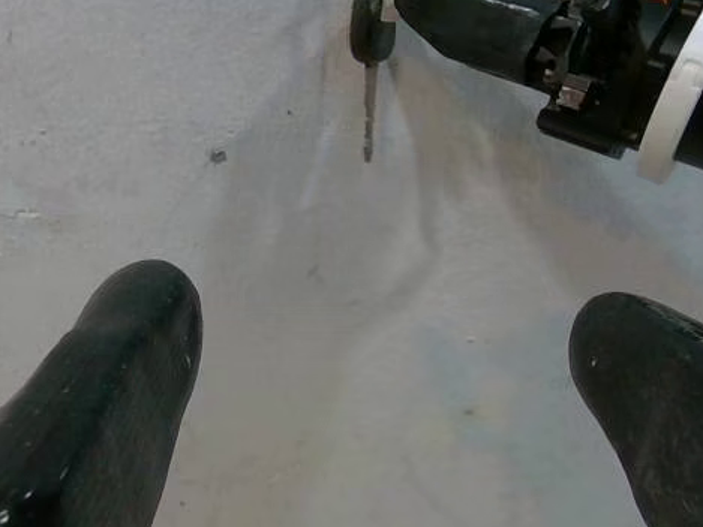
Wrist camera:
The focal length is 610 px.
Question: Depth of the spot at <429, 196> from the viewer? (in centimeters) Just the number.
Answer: 33.8

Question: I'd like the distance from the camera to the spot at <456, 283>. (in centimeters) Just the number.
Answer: 36.5

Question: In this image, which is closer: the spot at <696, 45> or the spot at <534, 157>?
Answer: spot at <696, 45>

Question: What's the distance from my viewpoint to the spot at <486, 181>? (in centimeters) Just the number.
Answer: 33.4

